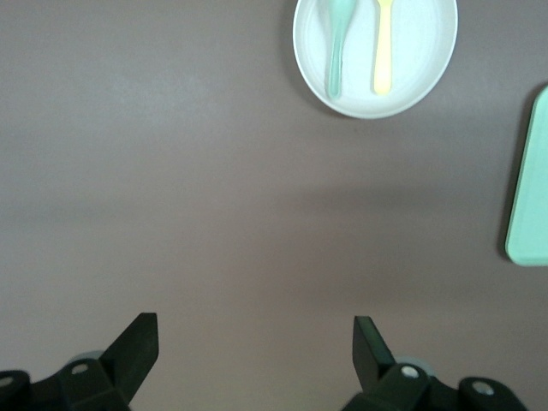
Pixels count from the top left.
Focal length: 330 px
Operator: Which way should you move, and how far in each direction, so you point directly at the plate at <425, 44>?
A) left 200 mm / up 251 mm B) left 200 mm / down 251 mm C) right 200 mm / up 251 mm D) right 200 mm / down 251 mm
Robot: C
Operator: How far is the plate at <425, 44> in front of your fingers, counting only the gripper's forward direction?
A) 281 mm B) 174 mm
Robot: A
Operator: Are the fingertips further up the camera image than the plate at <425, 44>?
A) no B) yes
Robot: A
